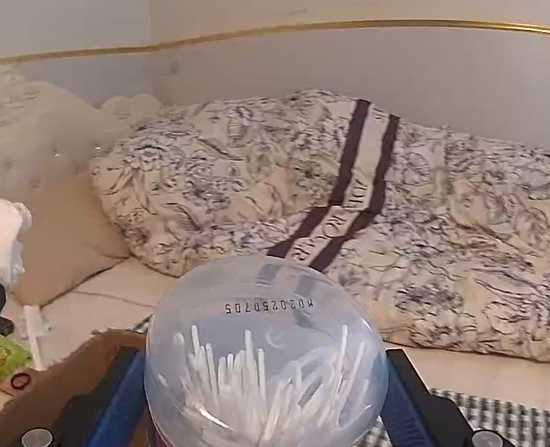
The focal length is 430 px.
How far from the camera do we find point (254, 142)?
108.3 centimetres

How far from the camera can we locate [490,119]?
3.964 ft

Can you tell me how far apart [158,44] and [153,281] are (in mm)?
1273

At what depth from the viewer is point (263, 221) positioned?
0.967 metres

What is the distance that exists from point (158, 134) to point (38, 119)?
530 mm

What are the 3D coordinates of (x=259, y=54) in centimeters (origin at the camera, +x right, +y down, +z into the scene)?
(-5.3, -63.7, 154.4)

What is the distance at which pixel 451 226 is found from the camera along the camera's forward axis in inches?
34.65

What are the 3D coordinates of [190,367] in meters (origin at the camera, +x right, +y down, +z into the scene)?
(-0.021, 0.036, 0.103)

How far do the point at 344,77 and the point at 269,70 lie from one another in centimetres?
29.9

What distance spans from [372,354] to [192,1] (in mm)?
1847

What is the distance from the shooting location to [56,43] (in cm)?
137.7

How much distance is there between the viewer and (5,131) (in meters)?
1.167

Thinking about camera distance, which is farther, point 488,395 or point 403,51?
point 403,51

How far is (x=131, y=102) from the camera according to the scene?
1669mm

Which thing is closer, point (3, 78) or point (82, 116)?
point (3, 78)

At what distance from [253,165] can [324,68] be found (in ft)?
1.951

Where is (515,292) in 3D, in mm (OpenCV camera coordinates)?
(393, 109, 619)

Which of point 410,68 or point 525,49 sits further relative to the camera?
point 410,68

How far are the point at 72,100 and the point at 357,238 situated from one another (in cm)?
115.8

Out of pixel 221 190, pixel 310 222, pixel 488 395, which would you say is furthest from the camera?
pixel 221 190

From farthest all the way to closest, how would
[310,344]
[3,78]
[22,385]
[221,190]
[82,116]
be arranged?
[82,116]
[3,78]
[221,190]
[22,385]
[310,344]

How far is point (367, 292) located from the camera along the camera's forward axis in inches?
27.97

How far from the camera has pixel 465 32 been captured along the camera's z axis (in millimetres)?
1168
